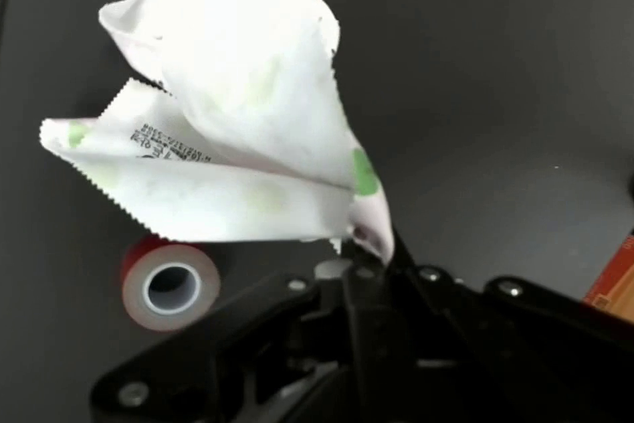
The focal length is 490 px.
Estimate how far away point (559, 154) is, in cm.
38.5
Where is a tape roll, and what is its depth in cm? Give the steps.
Location: (170, 276)
Edge pixels: (122, 276), (216, 298)
Apparent size = √((216 − 122)² + (298 − 276)²) = 97 px
Real size ≈ 5.4 cm
Depth = focal length × real size / apparent size = 490 × 5.4 / 97 = 27.3 cm
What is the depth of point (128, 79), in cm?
25.3
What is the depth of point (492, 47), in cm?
33.1
